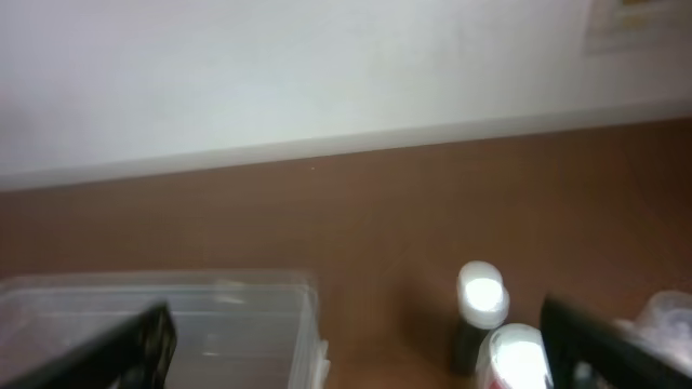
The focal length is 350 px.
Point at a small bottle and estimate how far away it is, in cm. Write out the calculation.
Pixel: (481, 292)
Endpoints: (461, 317), (503, 321)
Span in the image = √((503 − 461)² + (321 − 317)²) = 42 px
Actual span ≈ 2.9 cm
Distance from the camera = focal length × actual span / span in the image = 350 × 2.9 / 42 = 24.2 cm
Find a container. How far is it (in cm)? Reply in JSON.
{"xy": [251, 346], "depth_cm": 35.3}
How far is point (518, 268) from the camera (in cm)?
37.9
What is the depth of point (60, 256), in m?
0.514
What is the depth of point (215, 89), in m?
0.611
